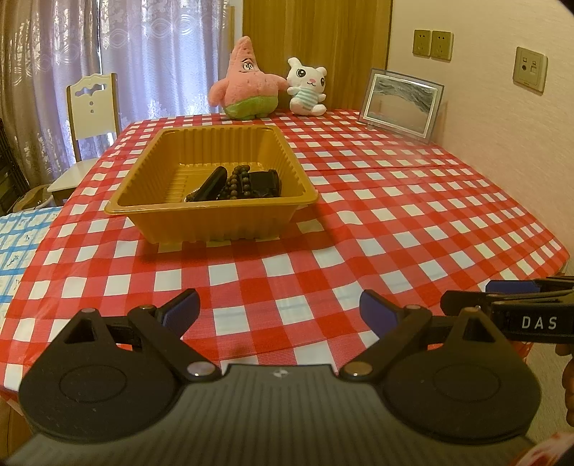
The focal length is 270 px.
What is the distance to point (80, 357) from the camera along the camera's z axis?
51 mm

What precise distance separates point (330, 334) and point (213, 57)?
5.336 ft

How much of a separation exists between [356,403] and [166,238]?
0.874ft

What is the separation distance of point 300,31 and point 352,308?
0.803 m

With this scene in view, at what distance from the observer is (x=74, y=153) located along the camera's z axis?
132.0cm

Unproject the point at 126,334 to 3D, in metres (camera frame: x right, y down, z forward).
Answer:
(-0.056, 0.039, 0.080)

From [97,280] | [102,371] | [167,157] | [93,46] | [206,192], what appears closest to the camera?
[102,371]

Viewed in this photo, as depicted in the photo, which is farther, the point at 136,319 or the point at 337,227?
the point at 337,227

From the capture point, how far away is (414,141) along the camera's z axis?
626 mm

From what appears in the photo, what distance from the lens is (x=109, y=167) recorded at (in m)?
0.444

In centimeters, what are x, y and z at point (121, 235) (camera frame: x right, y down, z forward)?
(-19.5, 1.0, 28.6)

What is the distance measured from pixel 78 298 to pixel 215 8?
1.642 m

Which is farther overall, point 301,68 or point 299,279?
point 301,68

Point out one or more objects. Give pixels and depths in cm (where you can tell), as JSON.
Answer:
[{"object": "golden plastic tray", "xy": [158, 172], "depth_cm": 35.6}, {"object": "pink star plush", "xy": [248, 82], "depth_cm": 62.9}, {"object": "brown bead bracelet", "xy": [238, 181]}, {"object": "white chair", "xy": [93, 111], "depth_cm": 120.2}, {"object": "white plush", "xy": [309, 88], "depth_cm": 69.4}, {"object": "blue checked cloth", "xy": [18, 244]}]

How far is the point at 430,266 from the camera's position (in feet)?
0.869

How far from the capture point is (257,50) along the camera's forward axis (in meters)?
0.673

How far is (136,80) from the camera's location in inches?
49.77

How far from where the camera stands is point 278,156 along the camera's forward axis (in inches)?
14.98
